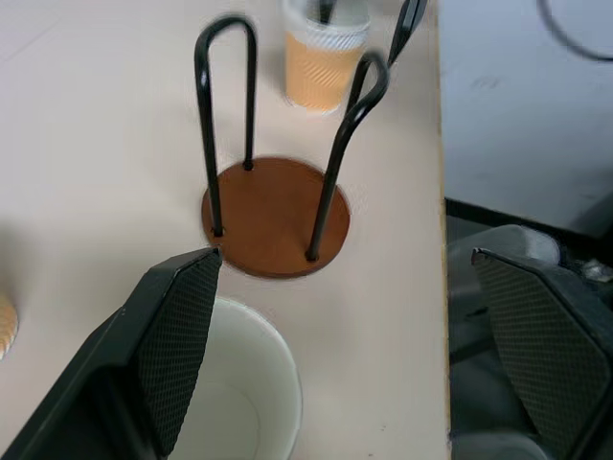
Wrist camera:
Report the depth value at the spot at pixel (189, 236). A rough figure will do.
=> Around 259 mm.
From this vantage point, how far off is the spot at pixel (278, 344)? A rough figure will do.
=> Around 147 mm.
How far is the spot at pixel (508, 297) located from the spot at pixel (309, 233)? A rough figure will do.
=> Around 181 mm.
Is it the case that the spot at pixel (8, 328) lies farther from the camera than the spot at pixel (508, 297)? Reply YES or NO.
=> YES.
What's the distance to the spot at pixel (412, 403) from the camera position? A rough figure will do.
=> Around 218 mm.
